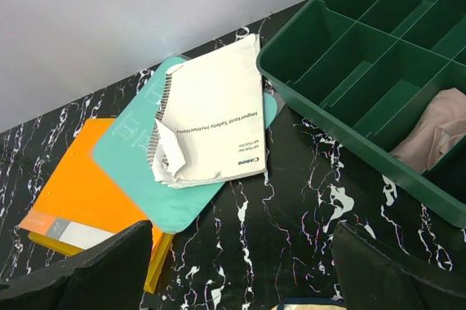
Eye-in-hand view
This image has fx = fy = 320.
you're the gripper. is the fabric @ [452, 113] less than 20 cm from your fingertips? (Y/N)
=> N
